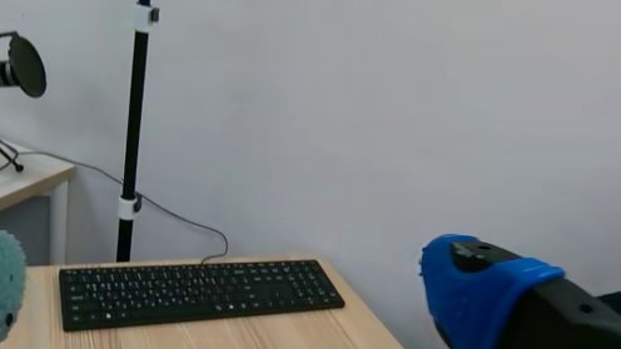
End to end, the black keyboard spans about 40.4 cm.
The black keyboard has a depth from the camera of 64.9 cm.
